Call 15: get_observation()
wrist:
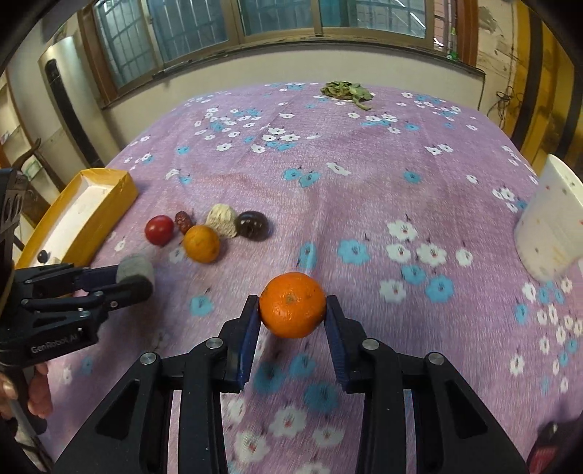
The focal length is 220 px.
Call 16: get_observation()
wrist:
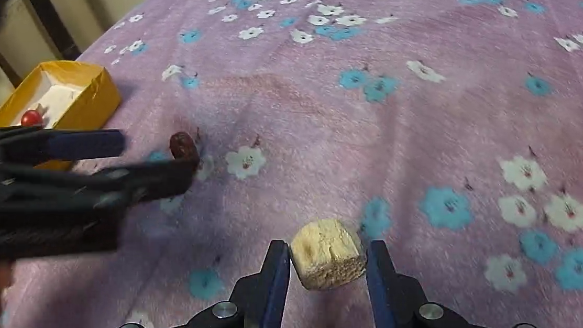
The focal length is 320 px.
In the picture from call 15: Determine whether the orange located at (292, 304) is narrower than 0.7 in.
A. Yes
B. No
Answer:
B
